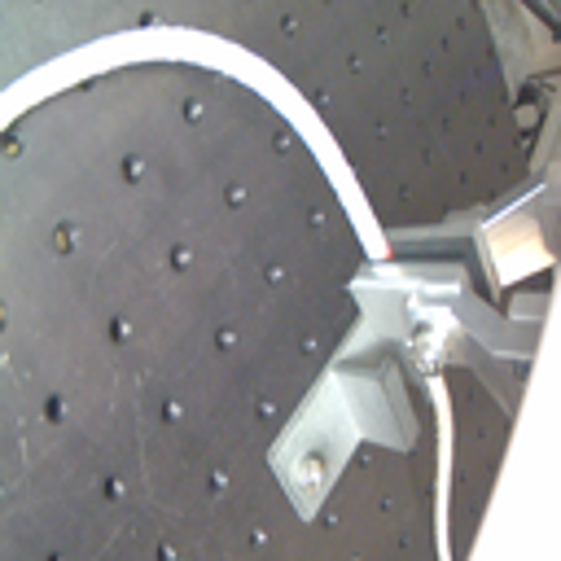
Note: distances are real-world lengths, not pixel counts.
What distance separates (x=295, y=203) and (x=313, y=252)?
15mm

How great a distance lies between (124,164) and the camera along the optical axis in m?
0.131

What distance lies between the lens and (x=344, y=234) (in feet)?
0.582

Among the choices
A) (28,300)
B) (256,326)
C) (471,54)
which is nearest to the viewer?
(28,300)

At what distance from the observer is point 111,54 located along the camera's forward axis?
0.116 meters

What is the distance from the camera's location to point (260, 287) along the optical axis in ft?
0.505

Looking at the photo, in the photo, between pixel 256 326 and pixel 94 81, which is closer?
pixel 94 81

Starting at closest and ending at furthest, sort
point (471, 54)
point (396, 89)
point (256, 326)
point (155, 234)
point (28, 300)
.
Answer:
point (28, 300), point (155, 234), point (256, 326), point (396, 89), point (471, 54)

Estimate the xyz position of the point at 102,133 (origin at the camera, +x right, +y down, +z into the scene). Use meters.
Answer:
(-0.049, -0.031, 0.121)

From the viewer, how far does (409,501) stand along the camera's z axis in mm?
206

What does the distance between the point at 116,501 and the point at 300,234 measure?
0.092 m

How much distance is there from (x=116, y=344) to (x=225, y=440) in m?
0.044

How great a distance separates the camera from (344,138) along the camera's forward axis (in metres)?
0.178

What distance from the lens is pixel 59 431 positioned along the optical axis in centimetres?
11.4

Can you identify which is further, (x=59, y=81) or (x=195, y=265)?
(x=195, y=265)

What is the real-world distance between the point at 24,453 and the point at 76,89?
76mm

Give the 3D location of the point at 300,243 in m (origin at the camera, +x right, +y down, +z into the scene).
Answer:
(0.009, -0.010, 0.164)

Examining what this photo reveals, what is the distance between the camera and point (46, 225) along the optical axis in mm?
112

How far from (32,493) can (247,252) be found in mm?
86

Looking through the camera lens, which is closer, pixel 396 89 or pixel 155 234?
pixel 155 234

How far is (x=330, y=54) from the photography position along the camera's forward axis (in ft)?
0.571

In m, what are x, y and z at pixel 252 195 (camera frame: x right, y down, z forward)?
(-0.008, -0.021, 0.152)
